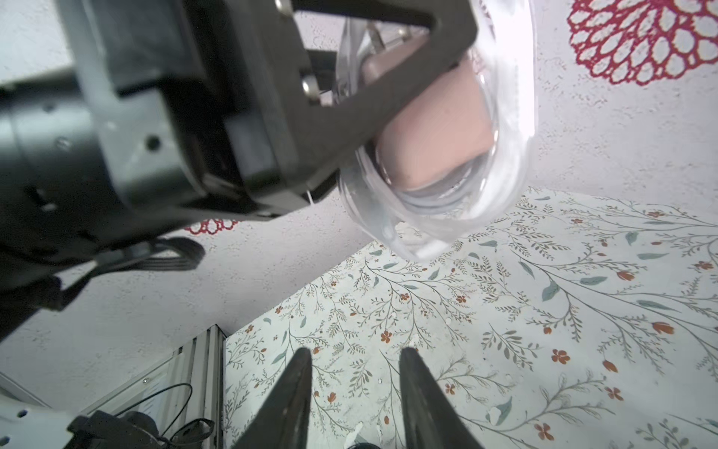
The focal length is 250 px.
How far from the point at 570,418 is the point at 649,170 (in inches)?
16.71

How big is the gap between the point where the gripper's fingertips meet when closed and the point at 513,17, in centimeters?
13.8

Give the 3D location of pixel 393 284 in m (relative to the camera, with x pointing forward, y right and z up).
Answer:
(0.467, 0.072, -0.111)

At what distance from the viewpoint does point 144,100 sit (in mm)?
46

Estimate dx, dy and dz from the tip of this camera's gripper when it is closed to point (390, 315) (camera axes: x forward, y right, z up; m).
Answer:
(0.315, 0.056, -0.094)

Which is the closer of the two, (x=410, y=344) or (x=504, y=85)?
(x=504, y=85)

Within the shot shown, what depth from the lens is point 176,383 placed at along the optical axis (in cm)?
45.8

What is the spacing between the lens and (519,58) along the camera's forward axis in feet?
0.317

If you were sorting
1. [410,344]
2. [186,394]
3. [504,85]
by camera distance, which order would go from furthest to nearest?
1. [186,394]
2. [410,344]
3. [504,85]

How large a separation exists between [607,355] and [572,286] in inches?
3.77

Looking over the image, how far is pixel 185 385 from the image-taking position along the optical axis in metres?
0.443

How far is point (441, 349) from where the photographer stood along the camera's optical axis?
0.333 meters

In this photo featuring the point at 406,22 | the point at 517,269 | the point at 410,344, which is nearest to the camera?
the point at 406,22

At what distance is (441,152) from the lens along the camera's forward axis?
0.297 ft

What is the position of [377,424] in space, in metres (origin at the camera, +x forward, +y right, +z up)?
(0.288, 0.025, -0.219)

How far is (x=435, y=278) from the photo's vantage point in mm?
443

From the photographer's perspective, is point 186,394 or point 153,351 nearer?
point 186,394

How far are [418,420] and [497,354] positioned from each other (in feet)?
0.968

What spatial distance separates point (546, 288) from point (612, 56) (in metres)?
0.361

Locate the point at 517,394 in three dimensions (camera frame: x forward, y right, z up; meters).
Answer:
(0.264, 0.171, -0.172)

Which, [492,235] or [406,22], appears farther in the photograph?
[492,235]

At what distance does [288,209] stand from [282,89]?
3.5cm

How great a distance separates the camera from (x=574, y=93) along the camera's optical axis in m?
0.453

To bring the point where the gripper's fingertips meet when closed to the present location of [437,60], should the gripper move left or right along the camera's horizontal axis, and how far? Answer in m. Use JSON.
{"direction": "right", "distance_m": 0.025}

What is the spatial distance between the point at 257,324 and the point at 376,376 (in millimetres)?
286

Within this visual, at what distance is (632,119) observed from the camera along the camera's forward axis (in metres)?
0.407

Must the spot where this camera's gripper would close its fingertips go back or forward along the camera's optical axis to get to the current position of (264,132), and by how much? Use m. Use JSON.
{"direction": "back", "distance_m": 0.036}
